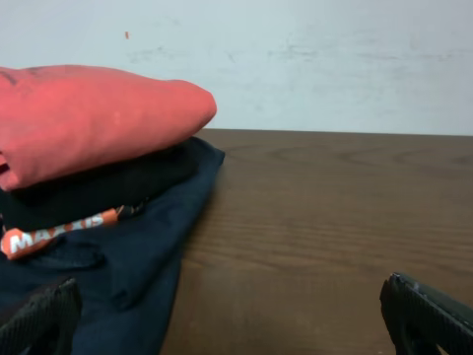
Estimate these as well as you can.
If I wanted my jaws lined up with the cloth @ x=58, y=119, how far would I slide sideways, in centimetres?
11.6 centimetres to the left
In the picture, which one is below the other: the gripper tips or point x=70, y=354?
point x=70, y=354
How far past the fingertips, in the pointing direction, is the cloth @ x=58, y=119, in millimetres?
about 138 millimetres
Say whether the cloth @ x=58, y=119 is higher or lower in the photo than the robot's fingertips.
higher
